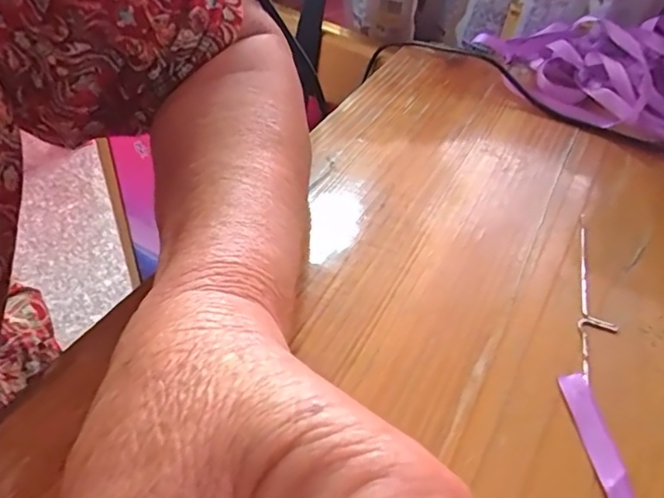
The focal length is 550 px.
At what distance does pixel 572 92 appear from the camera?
1.194 ft

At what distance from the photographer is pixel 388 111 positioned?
1.164ft

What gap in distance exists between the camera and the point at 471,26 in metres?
0.476

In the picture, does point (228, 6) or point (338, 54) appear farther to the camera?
point (338, 54)

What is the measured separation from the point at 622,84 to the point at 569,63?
0.143 feet

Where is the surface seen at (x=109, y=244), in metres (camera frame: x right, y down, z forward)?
(-0.504, -0.010, 1.270)

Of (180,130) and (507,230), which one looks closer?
(180,130)

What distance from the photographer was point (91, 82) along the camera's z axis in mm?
226

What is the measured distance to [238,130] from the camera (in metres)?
0.211

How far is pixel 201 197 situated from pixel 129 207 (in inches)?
28.91

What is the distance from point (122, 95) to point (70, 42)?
0.036 m

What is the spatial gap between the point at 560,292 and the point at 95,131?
0.225 meters

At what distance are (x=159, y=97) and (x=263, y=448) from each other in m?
0.202

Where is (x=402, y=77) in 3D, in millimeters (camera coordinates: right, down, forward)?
(50, -122, 392)

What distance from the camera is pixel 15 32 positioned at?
0.651ft

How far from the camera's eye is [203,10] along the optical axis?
23.4cm

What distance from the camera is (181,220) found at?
0.180m

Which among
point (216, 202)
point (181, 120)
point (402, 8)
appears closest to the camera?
point (216, 202)

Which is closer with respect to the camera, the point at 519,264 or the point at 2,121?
the point at 2,121

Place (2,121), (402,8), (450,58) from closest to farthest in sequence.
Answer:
1. (2,121)
2. (450,58)
3. (402,8)

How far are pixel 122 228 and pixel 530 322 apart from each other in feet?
2.638

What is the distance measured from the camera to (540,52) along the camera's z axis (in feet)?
1.331

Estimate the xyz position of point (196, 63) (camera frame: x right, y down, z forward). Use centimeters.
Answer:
(-5.9, -8.1, 24.4)
